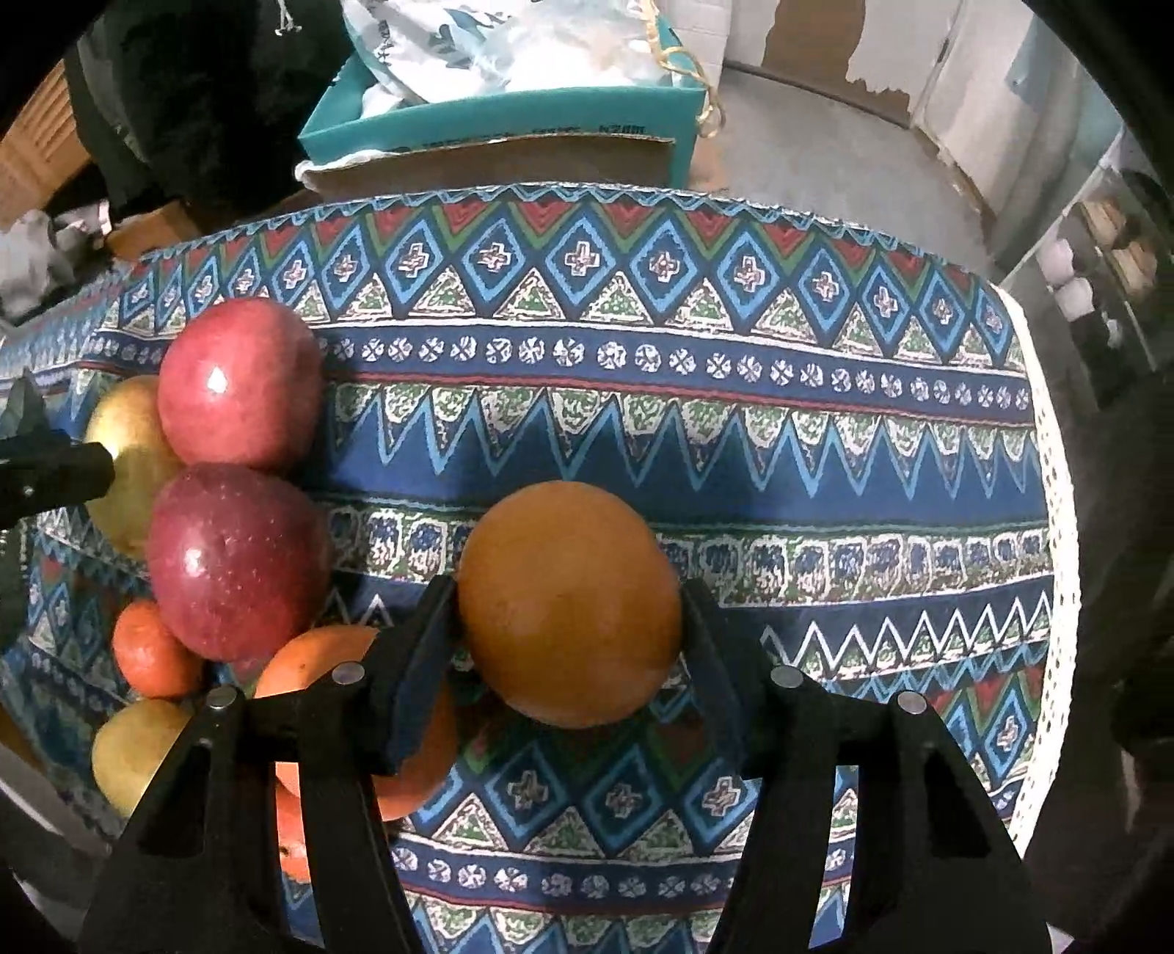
How wide does the orange at pixel (569, 591) measure in centimetres?
5.1 centimeters
Work out how far the orange at pixel (569, 591) is from the patterned cloth at pixel (817, 405). Measure in centimetres.
13.5 centimeters
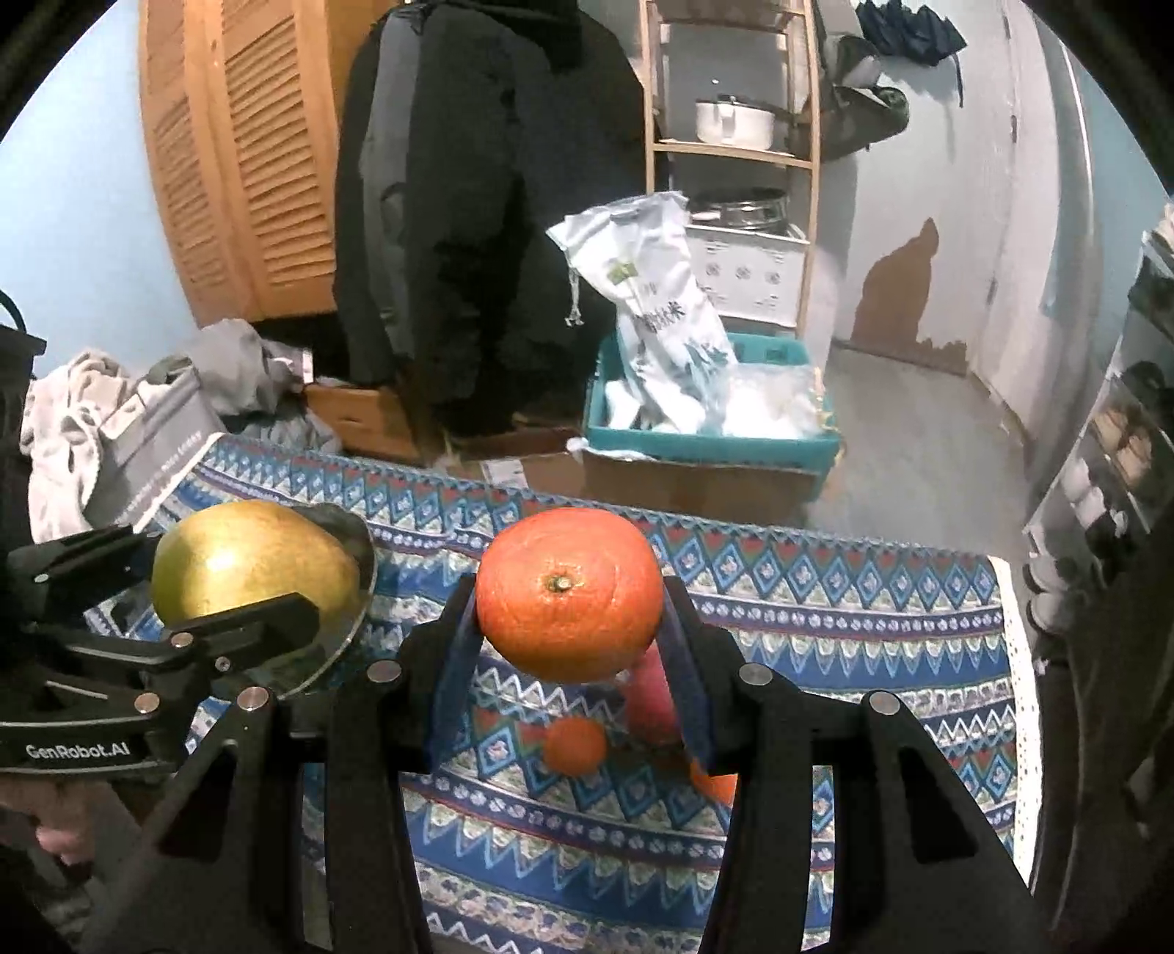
How wide does the large orange at pixel (569, 588) measure in centimetres?
4.3 centimeters
Work out how far the small orange at pixel (577, 743) is from the large orange at pixel (569, 588). Measure in centimetres.
23.0 centimeters
